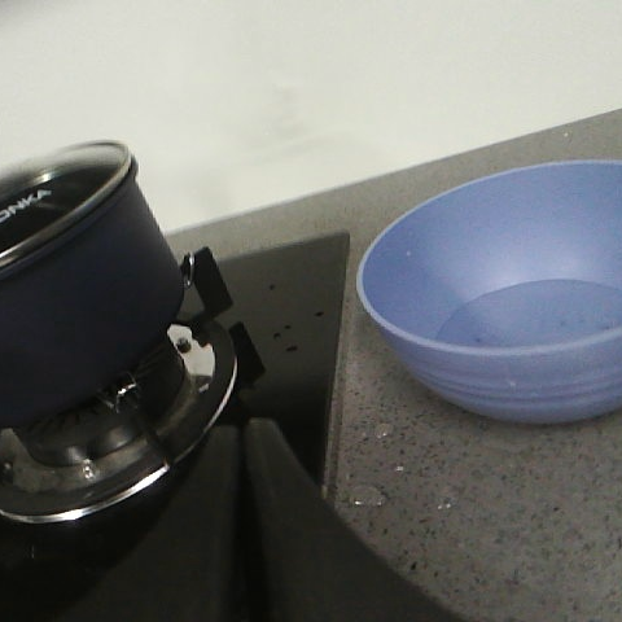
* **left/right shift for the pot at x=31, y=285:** left: 9.5 cm
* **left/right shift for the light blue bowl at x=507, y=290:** right: 14.6 cm
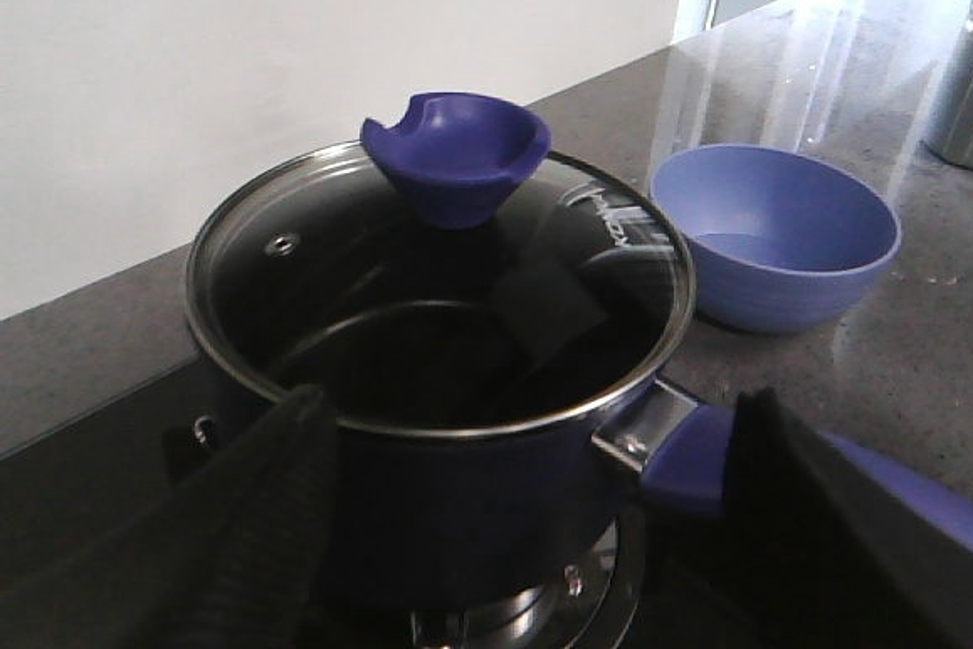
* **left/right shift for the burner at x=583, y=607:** right: 2.0 cm
